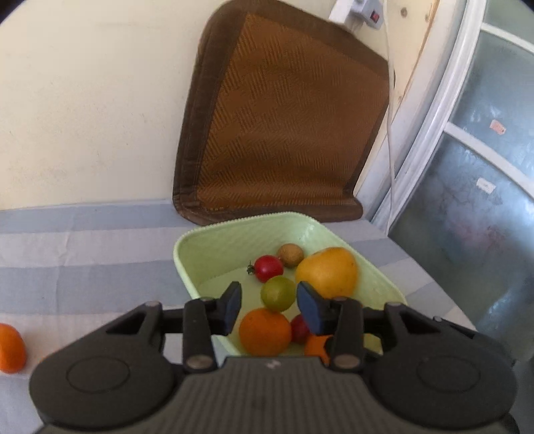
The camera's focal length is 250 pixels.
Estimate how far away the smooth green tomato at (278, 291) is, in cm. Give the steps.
Real size: about 2.9 cm
Edges: (278, 275), (278, 312)
Size in the image = 312 - 275 = 37 px
Distance = focal length * real size / size in the image = 250 * 2.9 / 37 = 19.6 cm
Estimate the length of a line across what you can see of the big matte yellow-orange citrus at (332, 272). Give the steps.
Real size: about 6.2 cm
Edges: (294, 276), (358, 270)
Size in the image = sqrt((358 - 294)^2 + (276 - 270)^2) = 64 px
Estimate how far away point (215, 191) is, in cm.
36.3
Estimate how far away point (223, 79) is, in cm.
25.6
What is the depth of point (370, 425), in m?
0.036
